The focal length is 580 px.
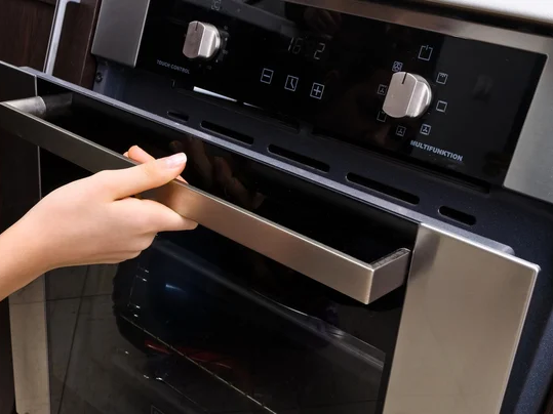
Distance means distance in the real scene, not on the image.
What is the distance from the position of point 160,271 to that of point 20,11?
379 mm

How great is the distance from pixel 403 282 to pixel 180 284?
0.84 feet

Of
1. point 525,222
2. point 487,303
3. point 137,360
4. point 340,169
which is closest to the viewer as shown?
point 487,303

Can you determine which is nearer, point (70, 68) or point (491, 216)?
point (491, 216)

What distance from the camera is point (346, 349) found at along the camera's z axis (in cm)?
43

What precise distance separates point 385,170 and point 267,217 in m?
0.12

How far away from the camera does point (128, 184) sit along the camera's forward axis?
0.44 metres

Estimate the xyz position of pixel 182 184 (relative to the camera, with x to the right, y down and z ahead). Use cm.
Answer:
(-7, -2, 43)

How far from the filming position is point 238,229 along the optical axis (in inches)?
16.1

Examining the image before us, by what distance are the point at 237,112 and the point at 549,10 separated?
28 centimetres

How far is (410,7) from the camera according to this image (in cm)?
44

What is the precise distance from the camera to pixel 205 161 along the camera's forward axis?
1.46 feet

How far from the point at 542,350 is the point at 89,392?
503 millimetres

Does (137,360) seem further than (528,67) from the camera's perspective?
Yes

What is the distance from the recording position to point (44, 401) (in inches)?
29.0

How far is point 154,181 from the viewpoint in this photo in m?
0.43

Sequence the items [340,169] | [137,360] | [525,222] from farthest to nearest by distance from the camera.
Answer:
[137,360] → [340,169] → [525,222]

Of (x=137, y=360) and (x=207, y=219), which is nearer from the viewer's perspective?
(x=207, y=219)

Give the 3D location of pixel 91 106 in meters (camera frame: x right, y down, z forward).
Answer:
(-0.16, -0.09, 0.51)

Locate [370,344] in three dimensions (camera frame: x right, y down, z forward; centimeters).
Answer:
(7, 10, 41)

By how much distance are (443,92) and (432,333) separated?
176mm

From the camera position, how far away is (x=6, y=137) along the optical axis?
616mm

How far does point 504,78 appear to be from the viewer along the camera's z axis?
40 centimetres
